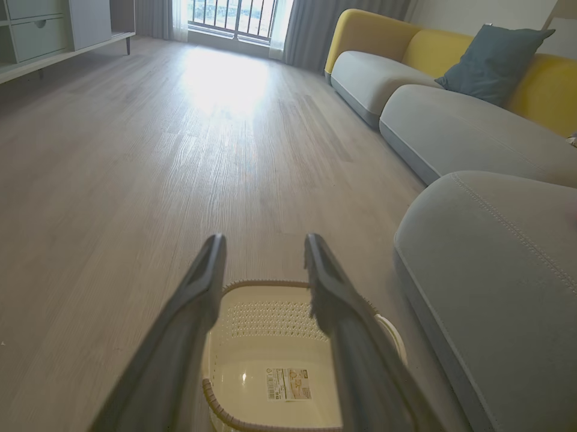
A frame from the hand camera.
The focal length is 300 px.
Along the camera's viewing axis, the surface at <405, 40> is 2404 mm out.
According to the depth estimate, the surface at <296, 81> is 2535 mm from the camera.
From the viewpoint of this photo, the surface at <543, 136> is 1054 mm away.
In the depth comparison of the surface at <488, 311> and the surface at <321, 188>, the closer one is the surface at <488, 311>.
